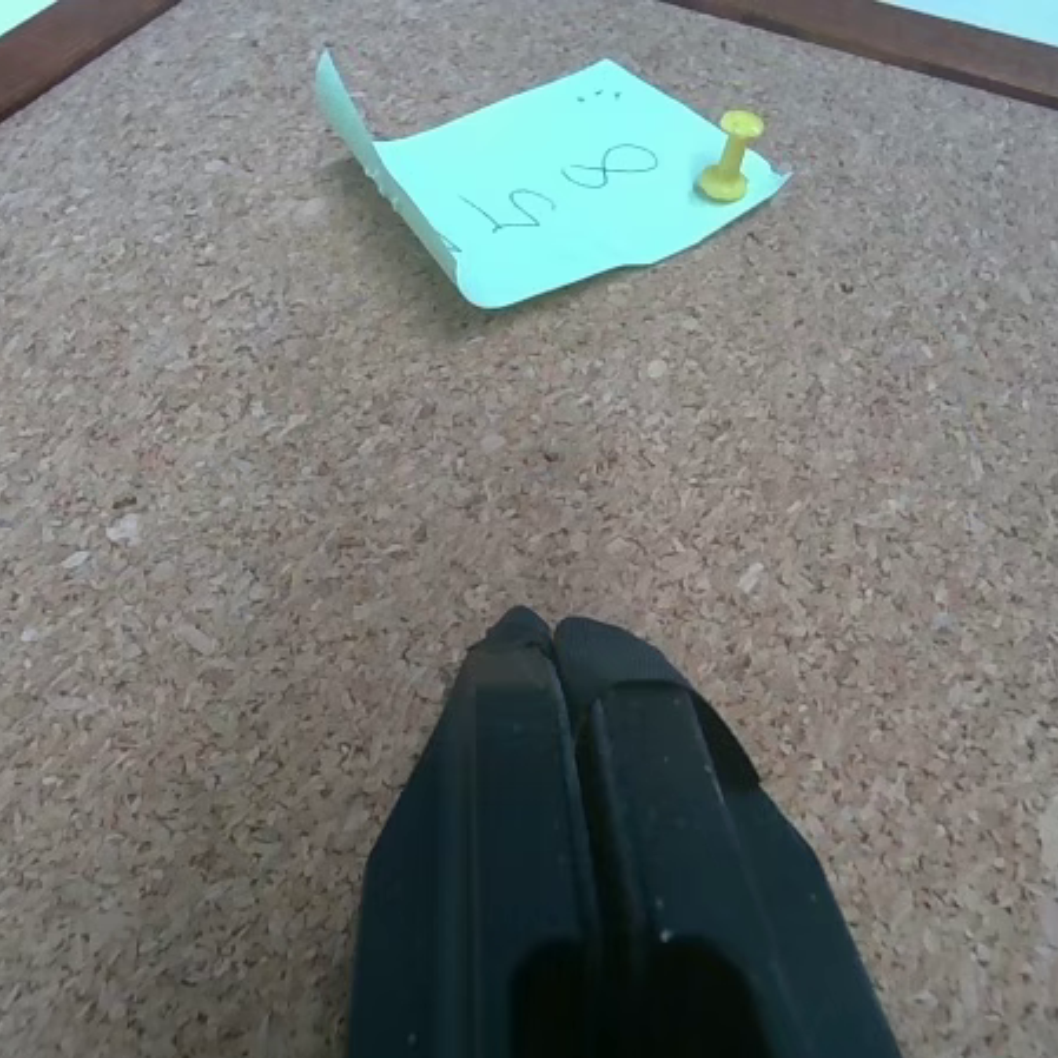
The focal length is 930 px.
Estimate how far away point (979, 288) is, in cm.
14.3
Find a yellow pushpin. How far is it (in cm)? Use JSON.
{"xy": [738, 147], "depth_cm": 14.4}
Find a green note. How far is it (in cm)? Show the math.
Pixel: (547, 182)
Opposite edges: (369, 178), (776, 192)
Apparent size = √((776 − 369)² + (192 − 178)²) = 407 px
Actual size ≈ 6.8 cm
Depth = focal length × actual size / apparent size = 930 × 6.8 / 407 = 15.5 cm
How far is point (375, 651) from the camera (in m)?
0.105
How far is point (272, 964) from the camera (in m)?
0.087
